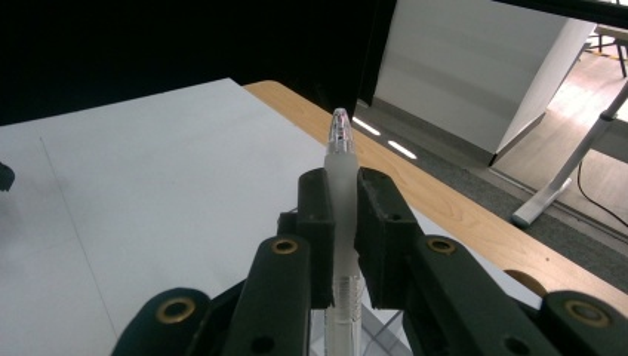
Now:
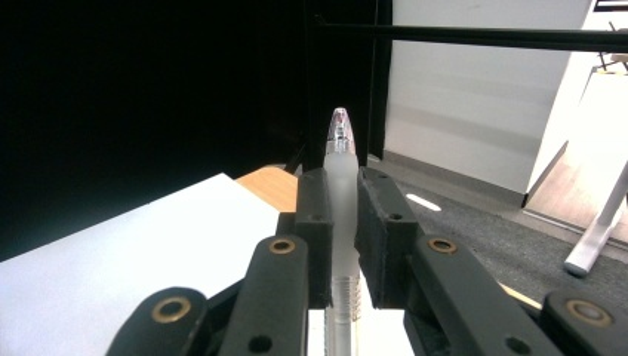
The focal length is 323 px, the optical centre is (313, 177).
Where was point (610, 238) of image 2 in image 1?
[556, 200]
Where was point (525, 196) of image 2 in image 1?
[493, 156]
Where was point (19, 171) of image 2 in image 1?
[28, 54]
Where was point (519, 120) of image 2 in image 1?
[503, 84]
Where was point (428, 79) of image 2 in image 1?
[428, 30]
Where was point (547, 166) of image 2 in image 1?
[520, 133]
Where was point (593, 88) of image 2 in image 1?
[583, 67]
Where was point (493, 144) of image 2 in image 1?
[476, 104]
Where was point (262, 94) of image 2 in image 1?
[265, 18]
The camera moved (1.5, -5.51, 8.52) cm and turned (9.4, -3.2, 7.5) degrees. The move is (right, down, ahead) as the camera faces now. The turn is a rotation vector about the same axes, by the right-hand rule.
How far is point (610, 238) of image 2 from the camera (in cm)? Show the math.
In image 1: (556, 200)
Lens distortion: small
Without the rotation = (556, 200) rotated by (-9.4, 3.2, -7.5) degrees = (595, 221)
Parallax in y = 221 - 238 = -17 px
Pixels from centre = 221 - 177 = 44 px
Depth = (focal length * move down - pixels from centre * move ahead) / parallax = (323 * (-5.51) - 44 * 8.52) / (-17) = (-1779.73 - 374.88) / (-17) = -2154.61 / (-17) = 126.7 cm
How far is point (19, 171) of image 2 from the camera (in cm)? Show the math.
In image 1: (28, 54)
Lens distortion: small
Without the rotation = (28, 54) rotated by (-9.4, 3.2, -7.5) degrees = (59, 149)
Parallax in x = 59 - 19 = 40 px
Pixels from centre = 59 - 313 = -254 px
Depth = (focal length * move right - pixels from centre * move ahead) / parallax = (323 * 1.5 - (-254) * 8.52) / 40 = (484.5 - (-2164.08)) / 40 = 2648.58 / 40 = 66.2 cm
